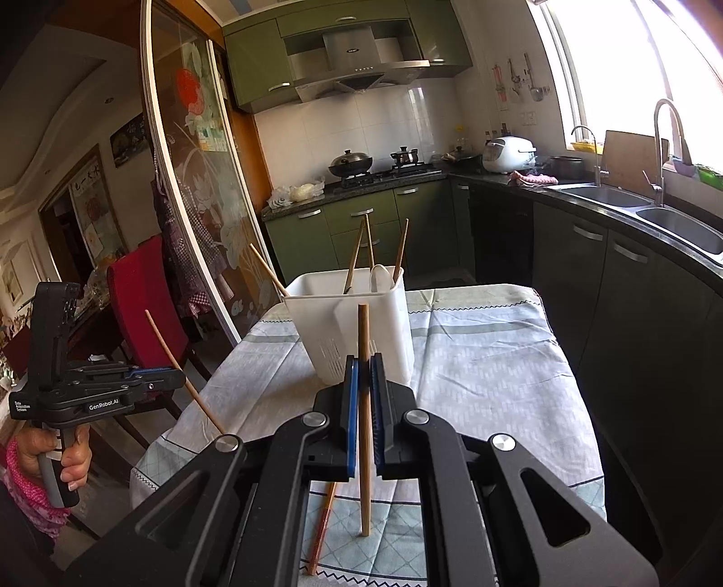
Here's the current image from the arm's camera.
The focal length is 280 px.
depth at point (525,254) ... 42 inches
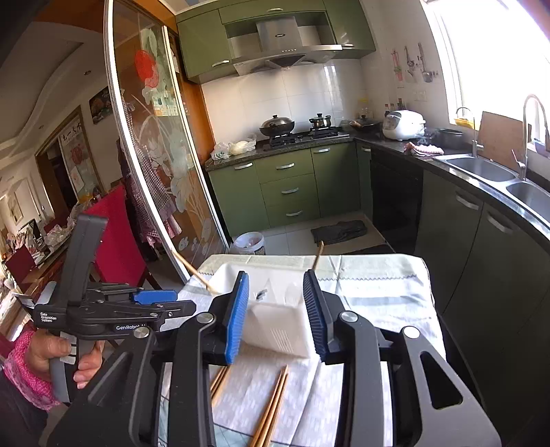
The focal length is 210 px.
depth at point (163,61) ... 40 inches
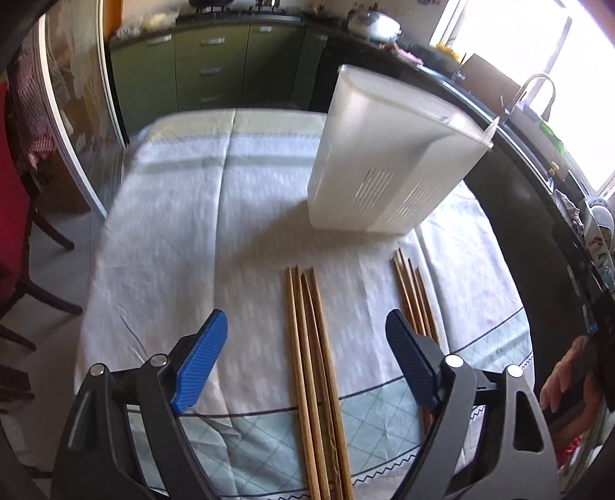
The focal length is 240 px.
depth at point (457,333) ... 9 inches
